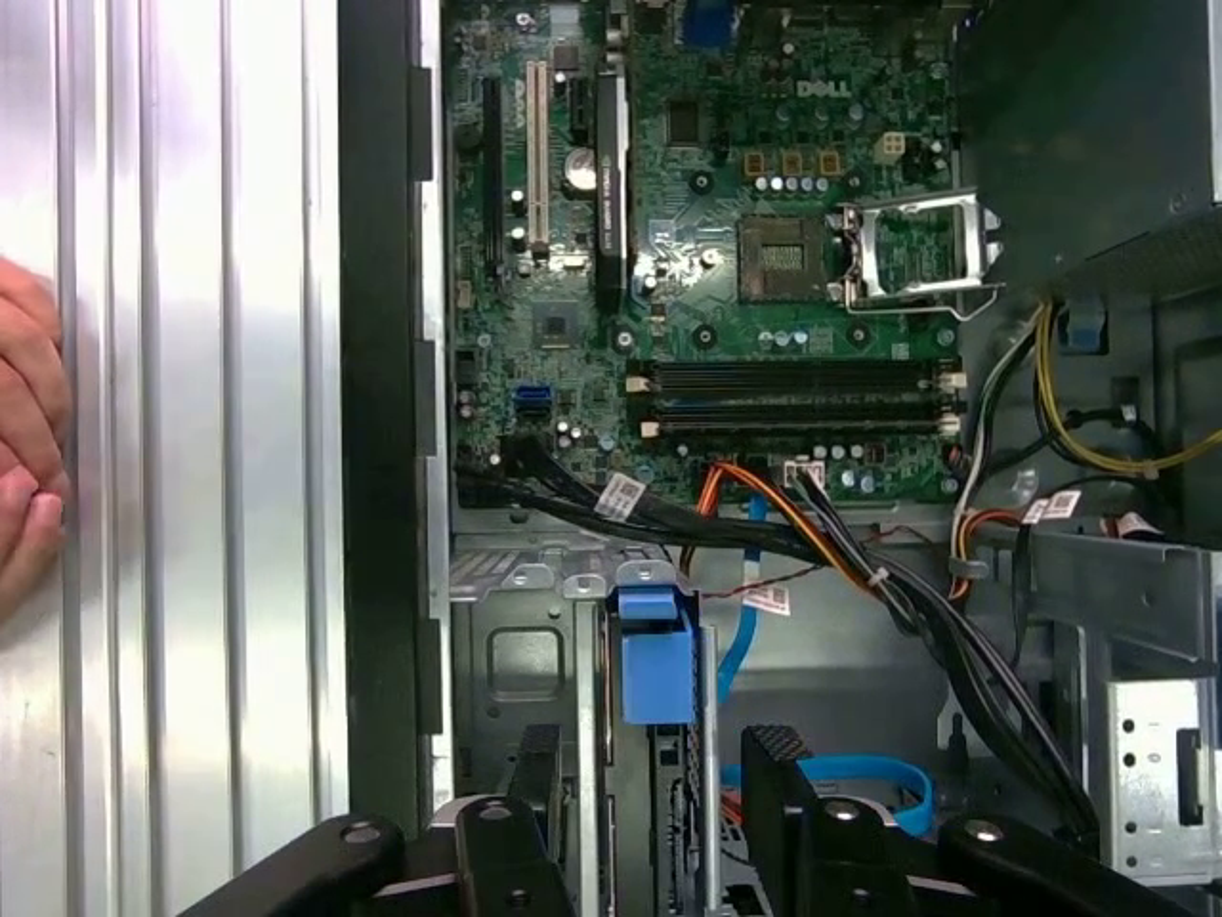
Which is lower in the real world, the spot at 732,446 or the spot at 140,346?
The spot at 140,346
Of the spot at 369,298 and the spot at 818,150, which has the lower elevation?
The spot at 818,150
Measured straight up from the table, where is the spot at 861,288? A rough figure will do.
18 millimeters
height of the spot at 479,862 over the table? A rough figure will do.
285 millimeters
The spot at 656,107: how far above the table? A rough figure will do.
15 millimeters
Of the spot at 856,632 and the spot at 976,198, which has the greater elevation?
The spot at 976,198
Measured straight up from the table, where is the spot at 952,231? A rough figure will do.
18 millimeters
